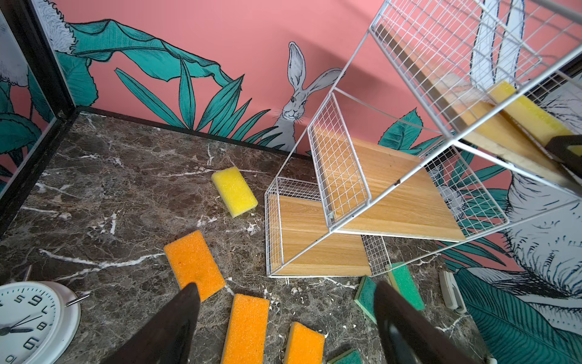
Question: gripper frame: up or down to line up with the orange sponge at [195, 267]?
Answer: In the end effector's frame, the vertical direction toward the orange sponge at [195, 267] is down.

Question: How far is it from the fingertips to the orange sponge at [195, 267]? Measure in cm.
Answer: The fingertips are 35.0 centimetres from the orange sponge at [195, 267].

